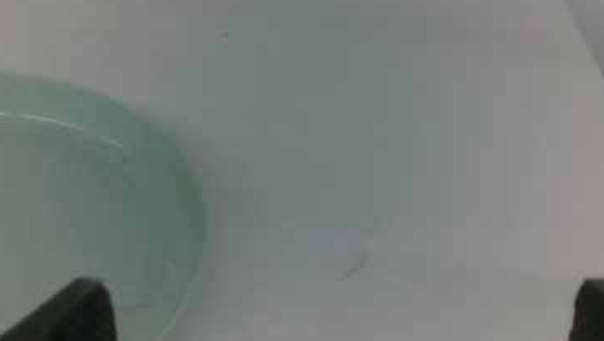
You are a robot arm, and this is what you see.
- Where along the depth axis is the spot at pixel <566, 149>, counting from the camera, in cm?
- approx. 39.4 centimeters
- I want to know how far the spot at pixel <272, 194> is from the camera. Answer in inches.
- approx. 13.0 inches
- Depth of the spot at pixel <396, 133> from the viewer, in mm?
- approx. 382 millimeters
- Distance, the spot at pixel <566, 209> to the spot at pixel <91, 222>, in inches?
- approx. 8.5 inches
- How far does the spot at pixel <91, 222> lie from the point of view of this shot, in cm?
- approx. 29.9 centimeters
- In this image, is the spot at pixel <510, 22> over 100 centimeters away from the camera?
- no
